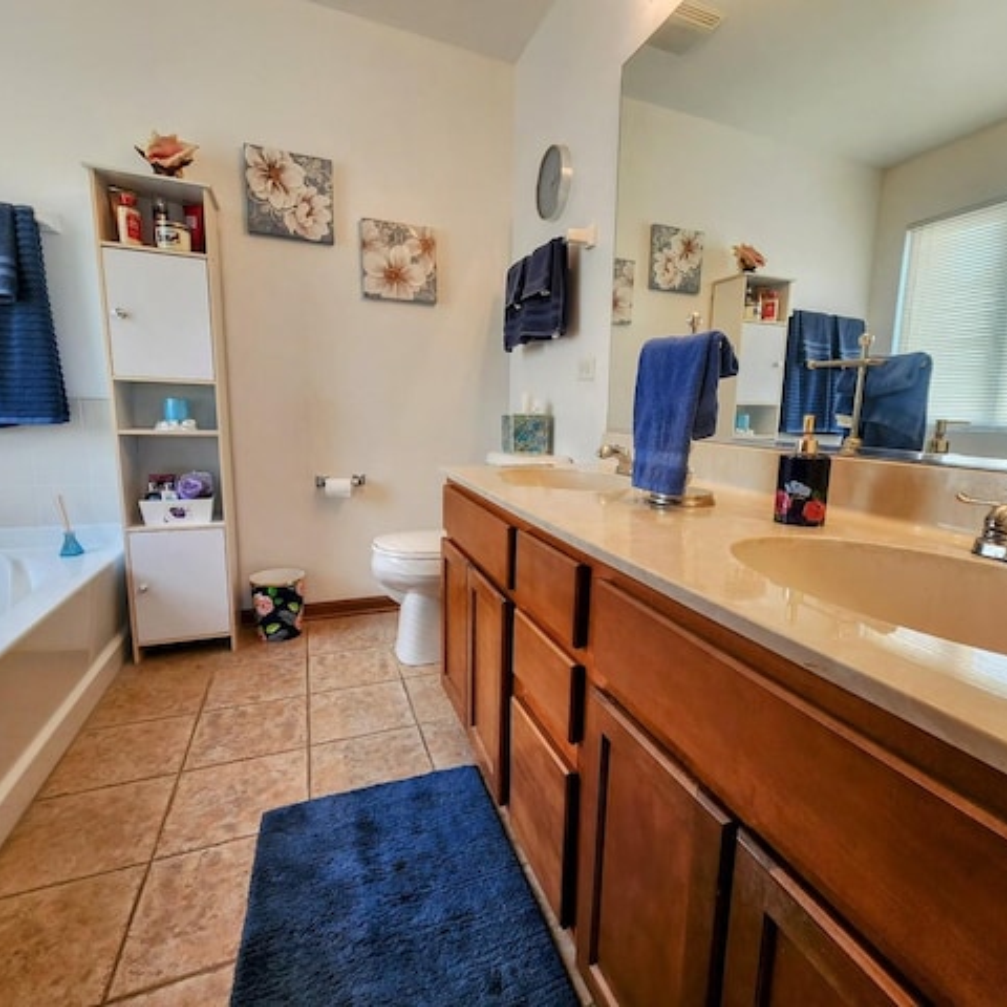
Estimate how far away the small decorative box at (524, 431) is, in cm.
225.8
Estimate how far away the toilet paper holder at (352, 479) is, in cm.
251.0
